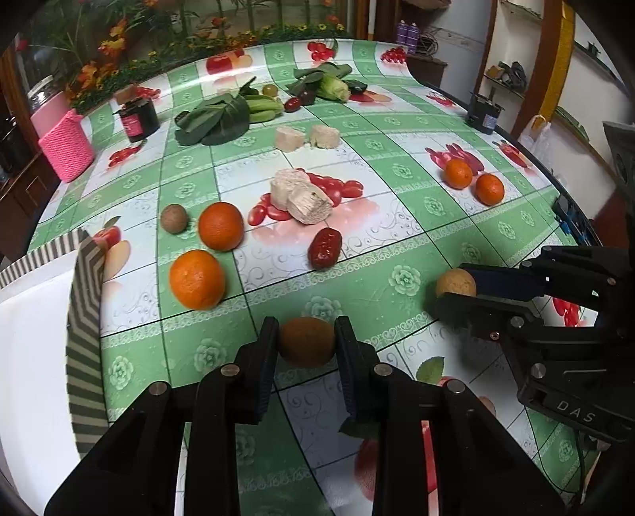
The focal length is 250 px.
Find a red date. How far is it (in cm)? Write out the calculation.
Pixel: (325, 248)
Endpoints: (310, 244), (339, 254)
Apparent span = sqrt((339 - 310)^2 + (254 - 244)^2) = 31 px
Real span: about 1.8 cm
Distance from the camera = focal length * real span / apparent span = 250 * 1.8 / 31 = 14.5 cm
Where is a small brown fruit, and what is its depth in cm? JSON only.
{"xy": [307, 339], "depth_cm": 10.3}
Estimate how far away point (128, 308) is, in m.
0.134
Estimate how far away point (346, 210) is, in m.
0.179
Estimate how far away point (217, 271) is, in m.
0.126
